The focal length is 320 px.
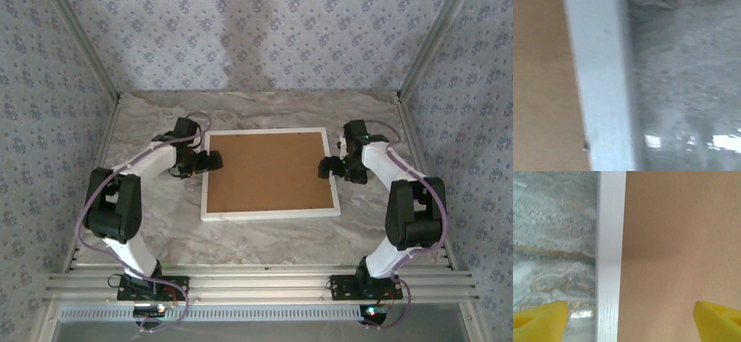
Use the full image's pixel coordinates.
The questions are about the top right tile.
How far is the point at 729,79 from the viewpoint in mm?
139

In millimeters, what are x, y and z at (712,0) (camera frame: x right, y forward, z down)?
(34, 127, -34)

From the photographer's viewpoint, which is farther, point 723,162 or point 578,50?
point 723,162

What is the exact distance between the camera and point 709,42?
0.134m

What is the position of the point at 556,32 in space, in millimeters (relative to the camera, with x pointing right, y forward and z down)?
(-31, 138, -23)

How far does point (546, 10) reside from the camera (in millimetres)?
135

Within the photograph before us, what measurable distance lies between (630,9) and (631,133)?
0.050 meters

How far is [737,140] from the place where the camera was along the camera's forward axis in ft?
0.488

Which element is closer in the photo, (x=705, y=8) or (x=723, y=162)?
(x=705, y=8)

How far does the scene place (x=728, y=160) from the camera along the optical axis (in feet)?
0.501

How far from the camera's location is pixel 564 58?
14.2 cm

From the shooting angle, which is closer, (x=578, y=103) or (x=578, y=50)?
(x=578, y=50)

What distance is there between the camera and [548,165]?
0.164 meters

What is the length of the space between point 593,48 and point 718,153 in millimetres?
75

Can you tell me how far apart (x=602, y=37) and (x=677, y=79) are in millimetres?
40

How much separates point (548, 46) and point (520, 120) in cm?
4.1

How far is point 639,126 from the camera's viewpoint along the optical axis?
0.495 ft

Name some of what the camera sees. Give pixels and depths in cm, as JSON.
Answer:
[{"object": "moulding", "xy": [592, 57], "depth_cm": 12.3}]
